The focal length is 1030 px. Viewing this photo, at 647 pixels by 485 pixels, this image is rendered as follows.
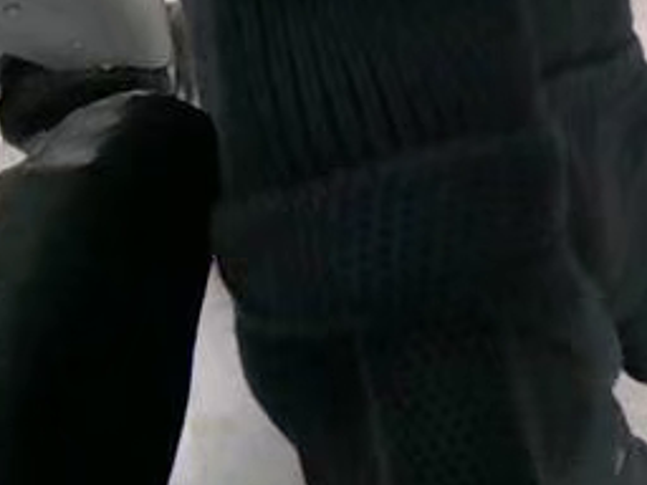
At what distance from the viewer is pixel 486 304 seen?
7.1 centimetres

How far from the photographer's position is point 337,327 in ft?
0.240

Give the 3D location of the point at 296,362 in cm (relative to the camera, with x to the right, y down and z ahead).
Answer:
(-0.2, 0.9, 7.6)

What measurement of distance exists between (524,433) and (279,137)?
2.7 centimetres

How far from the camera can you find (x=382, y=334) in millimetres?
71

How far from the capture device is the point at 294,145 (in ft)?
0.244

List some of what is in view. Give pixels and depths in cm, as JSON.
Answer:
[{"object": "garment", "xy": [413, 77], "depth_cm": 7.2}]

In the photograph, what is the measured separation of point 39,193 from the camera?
0.077m

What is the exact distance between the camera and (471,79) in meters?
0.073

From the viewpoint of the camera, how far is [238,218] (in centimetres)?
7.8

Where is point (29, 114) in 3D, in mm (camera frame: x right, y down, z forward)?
(-123, -55, 455)

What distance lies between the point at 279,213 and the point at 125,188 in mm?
14

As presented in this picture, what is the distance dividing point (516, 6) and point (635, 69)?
0.169 feet

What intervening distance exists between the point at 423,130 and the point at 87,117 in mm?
32

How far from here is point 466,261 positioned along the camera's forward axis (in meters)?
0.071
